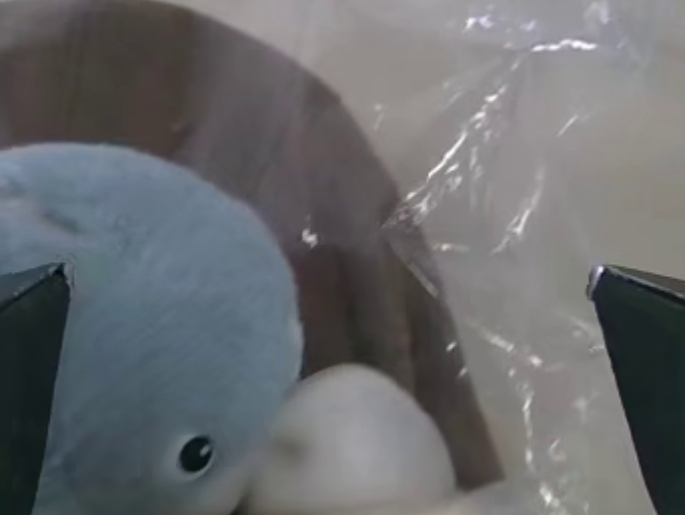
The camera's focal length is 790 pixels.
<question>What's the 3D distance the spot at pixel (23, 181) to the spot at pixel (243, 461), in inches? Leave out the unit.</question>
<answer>2.0</answer>
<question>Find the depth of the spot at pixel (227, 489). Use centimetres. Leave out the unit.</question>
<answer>11.2</answer>
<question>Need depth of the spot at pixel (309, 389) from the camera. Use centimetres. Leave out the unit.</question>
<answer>12.6</answer>
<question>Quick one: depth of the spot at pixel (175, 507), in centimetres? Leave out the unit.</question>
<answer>10.7</answer>
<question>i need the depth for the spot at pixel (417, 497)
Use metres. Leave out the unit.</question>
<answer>0.120</answer>
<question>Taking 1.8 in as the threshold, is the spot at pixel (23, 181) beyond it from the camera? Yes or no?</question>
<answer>yes</answer>
